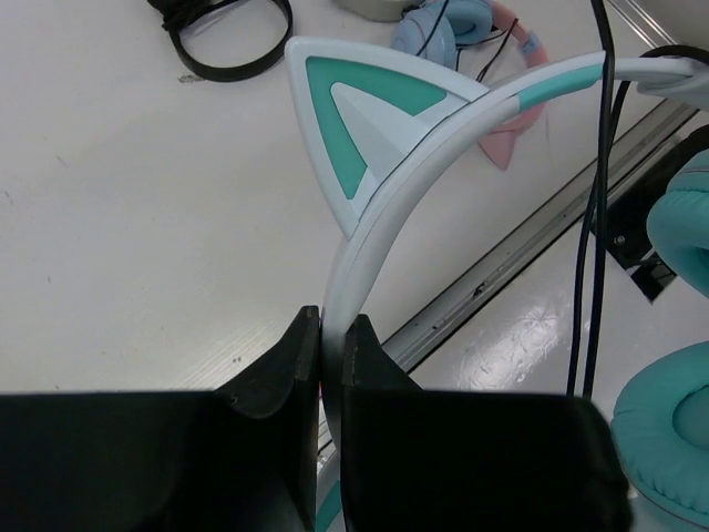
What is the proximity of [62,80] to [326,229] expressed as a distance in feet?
1.150

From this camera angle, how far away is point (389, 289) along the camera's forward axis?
0.486 metres

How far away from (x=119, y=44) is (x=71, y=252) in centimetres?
25.9

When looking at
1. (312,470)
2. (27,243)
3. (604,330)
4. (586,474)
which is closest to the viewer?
(586,474)

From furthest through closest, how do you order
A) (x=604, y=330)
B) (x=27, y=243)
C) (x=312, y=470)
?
1. (x=604, y=330)
2. (x=27, y=243)
3. (x=312, y=470)

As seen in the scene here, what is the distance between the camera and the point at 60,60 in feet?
1.645

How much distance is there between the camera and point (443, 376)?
0.466 metres

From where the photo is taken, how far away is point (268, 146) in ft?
1.666

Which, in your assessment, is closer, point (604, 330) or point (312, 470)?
point (312, 470)

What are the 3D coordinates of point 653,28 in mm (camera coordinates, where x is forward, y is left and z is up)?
(631, -437, 354)

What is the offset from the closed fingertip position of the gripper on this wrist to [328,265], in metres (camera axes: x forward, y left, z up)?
(0.335, 0.023, 0.022)

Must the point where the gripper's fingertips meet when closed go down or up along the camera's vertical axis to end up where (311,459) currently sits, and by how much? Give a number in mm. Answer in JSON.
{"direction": "down", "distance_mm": 23}

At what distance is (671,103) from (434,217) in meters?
0.392

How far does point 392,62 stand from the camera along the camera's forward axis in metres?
0.111

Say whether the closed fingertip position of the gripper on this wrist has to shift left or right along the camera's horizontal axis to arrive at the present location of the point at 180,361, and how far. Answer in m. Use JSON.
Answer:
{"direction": "left", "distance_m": 0.172}

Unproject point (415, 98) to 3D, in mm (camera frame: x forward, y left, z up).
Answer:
(113, -16, 45)

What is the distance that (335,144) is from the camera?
11.4 cm

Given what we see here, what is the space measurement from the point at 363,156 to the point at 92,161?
475mm

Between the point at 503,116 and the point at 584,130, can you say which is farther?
the point at 584,130

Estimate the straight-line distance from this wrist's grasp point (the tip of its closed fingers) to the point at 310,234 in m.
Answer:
0.348

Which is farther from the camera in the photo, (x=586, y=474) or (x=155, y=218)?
(x=155, y=218)

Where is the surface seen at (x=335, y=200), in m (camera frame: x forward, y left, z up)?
(0.117, 0.005, 0.019)

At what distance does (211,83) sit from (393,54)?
0.477 m

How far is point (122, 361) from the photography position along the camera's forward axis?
0.434m

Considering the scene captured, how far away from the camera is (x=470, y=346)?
0.478 m

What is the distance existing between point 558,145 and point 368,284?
532 mm

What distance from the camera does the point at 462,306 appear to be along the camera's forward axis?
19.54 inches
